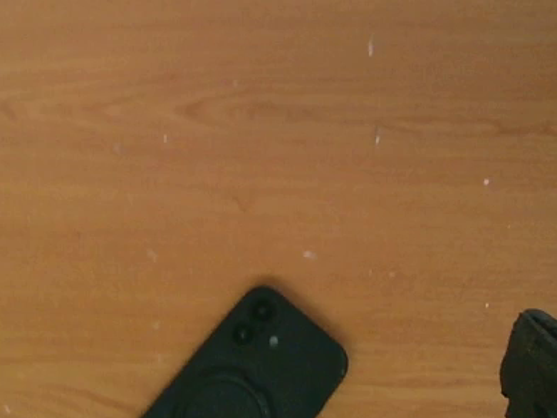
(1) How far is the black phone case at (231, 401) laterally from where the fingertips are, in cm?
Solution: 0.7 cm to the left
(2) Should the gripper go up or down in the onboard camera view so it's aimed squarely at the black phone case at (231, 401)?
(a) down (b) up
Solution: a
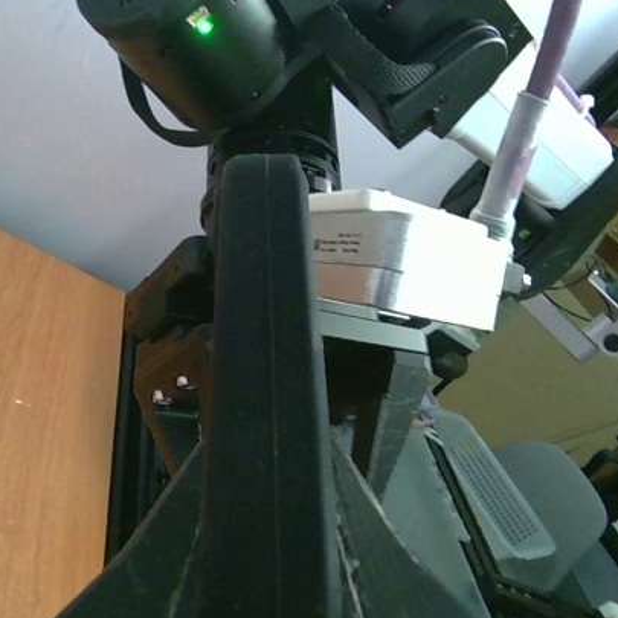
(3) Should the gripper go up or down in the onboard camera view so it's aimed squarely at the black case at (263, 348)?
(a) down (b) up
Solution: b
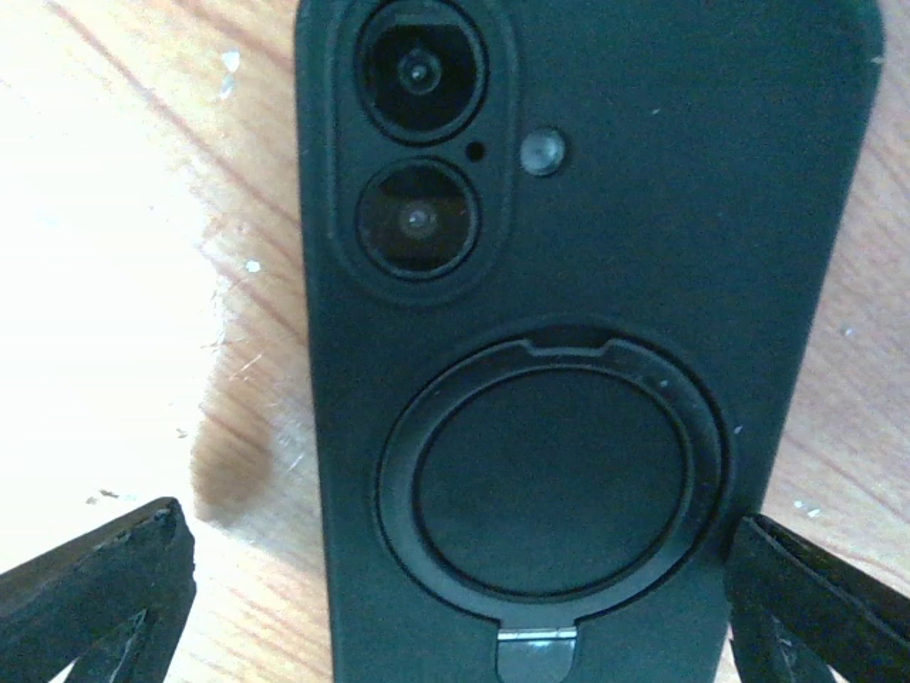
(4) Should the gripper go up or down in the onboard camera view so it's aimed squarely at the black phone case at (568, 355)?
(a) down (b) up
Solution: b
